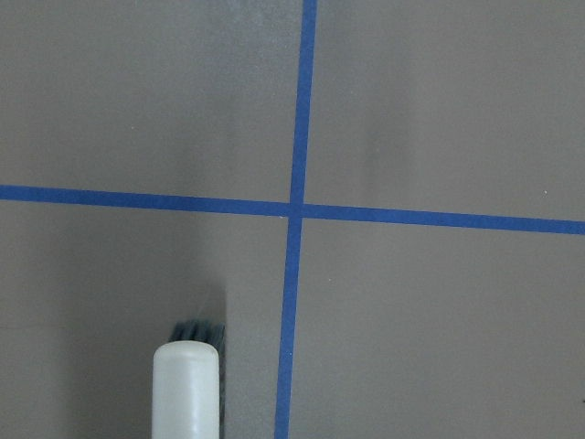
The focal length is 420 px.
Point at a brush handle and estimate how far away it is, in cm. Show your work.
Pixel: (186, 374)
Edge pixels: (153, 390), (218, 390)
Apparent size = 218 − 153 = 65 px
True size ≈ 3.7 cm
Depth = focal length × true size ÷ apparent size = 420 × 3.7 ÷ 65 = 23.9 cm
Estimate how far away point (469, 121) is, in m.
0.31
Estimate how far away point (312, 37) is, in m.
0.30
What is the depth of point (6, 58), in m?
0.28
